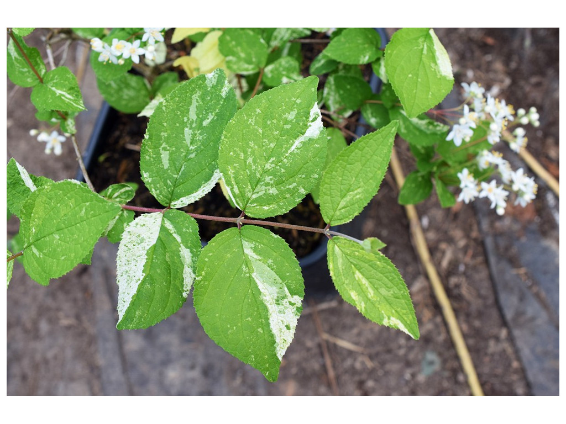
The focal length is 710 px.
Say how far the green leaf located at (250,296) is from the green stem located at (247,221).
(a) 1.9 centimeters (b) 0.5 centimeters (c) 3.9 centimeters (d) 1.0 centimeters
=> c
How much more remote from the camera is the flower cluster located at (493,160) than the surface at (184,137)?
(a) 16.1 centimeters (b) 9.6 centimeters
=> b
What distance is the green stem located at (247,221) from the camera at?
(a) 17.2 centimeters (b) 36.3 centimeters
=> b
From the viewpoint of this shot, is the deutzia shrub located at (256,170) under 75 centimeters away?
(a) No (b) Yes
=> b
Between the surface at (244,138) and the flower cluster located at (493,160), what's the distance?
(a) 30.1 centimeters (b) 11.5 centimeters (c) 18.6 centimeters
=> c
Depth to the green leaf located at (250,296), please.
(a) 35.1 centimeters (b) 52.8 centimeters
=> a
